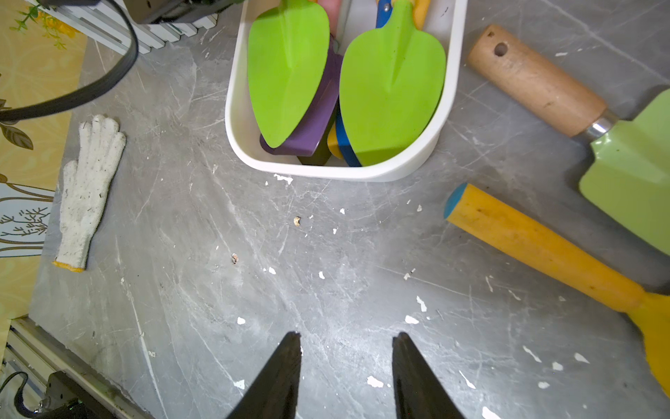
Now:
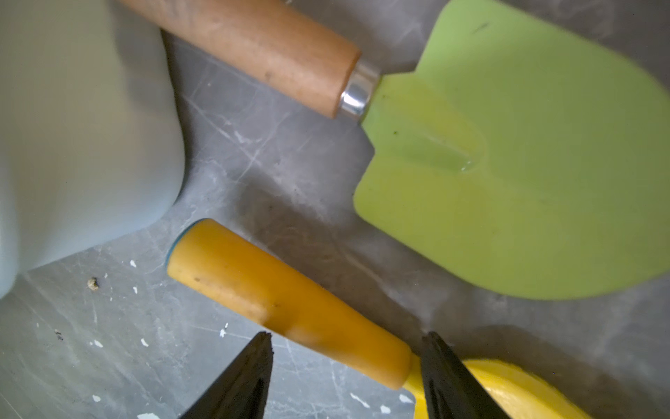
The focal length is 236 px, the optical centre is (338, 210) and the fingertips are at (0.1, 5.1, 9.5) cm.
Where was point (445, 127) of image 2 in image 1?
[653, 154]
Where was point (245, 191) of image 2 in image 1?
[468, 174]
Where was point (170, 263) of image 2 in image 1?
[459, 200]
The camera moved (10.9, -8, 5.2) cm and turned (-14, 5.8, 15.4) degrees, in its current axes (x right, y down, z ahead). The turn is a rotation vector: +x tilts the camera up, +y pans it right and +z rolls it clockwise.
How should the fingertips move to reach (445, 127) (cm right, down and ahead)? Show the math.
Match in image 1: (653, 154)
Lens distortion: small
Corrected for the turn = (653, 154) rotated by (14, -5.8, -15.4) degrees = (597, 17)
Disparity in x = 597 - 445 = 152 px
Pixels from centre = 597 - 338 = 259 px
Depth = (focal length * move right - pixels from centre * move ahead) / disparity = (236 * 10.9 - 259 * 5.2) / 152 = (2572.4 - 1346.8) / 152 = 1225.6 / 152 = 8.1 cm
Right of the camera: about 3.6 cm
Down from the camera: about -2.6 cm
Offset = (right, down, depth) - fingertips = (3.6, -2.6, 8.1) - (0.1, 5.1, 9.5) = (3.5, -7.7, -1.4) cm
Between the fingers? no
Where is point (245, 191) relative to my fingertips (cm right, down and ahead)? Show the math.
Match in image 1: (468, 174)
Lens distortion: small
Corrected for the turn = (468, 174) rotated by (14, -5.8, -15.4) degrees = (426, 83)
Disparity in x = 426 - 245 = 181 px
Pixels from centre = 426 - 338 = 88 px
Depth = (focal length * move right - pixels from centre * move ahead) / disparity = (236 * 10.9 - 88 * 5.2) / 181 = (2572.4 - 457.6) / 181 = 2114.8 / 181 = 11.7 cm
Right of the camera = (x - centre x) * depth / focal length = (245 - 338) * 11.7 / 236 = -4.6 cm
Down from the camera = (y - centre y) * depth / focal length = (191 - 210) * 11.7 / 236 = -0.9 cm
Offset = (right, down, depth) - fingertips = (-4.6, -0.9, 11.7) - (0.1, 5.1, 9.5) = (-4.7, -6.0, 2.2) cm
Between the fingers? no
